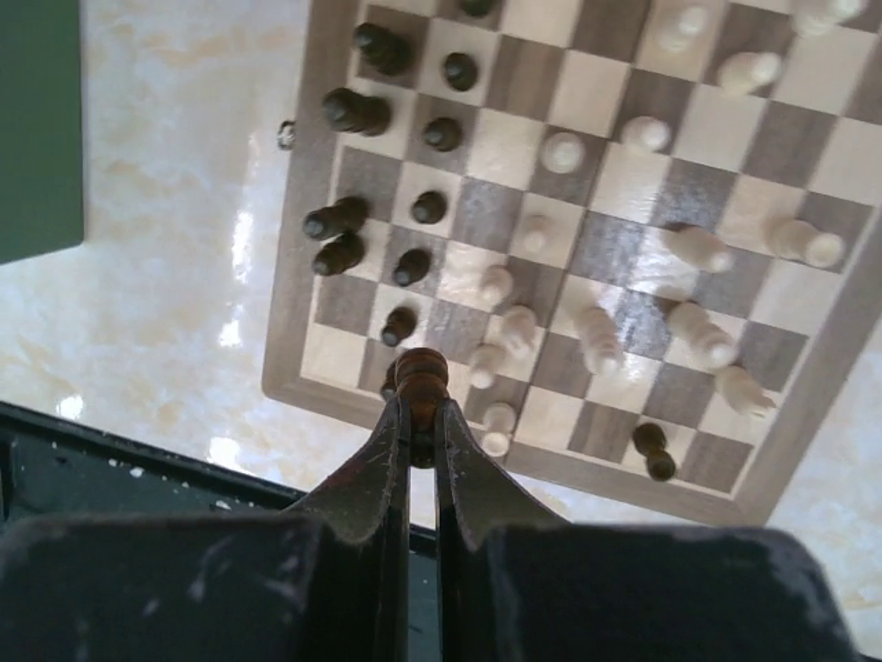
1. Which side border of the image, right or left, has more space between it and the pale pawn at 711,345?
left
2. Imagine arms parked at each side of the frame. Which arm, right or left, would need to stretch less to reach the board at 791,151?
right
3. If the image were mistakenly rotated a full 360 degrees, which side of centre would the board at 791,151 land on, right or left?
right
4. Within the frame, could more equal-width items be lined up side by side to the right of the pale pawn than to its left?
no
